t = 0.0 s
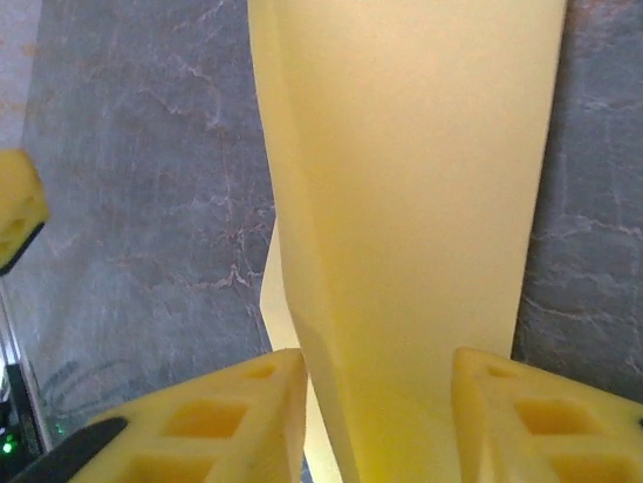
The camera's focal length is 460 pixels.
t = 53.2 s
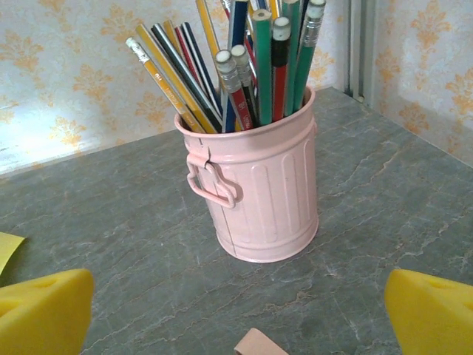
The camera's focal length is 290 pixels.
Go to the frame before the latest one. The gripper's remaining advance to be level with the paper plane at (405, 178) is 40 mm.
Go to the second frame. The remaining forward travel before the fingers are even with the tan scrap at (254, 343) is 33 mm.
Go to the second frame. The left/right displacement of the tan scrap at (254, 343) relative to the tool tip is 8 mm right.
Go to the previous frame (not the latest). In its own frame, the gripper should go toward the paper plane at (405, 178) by 6 mm right and 25 mm up.
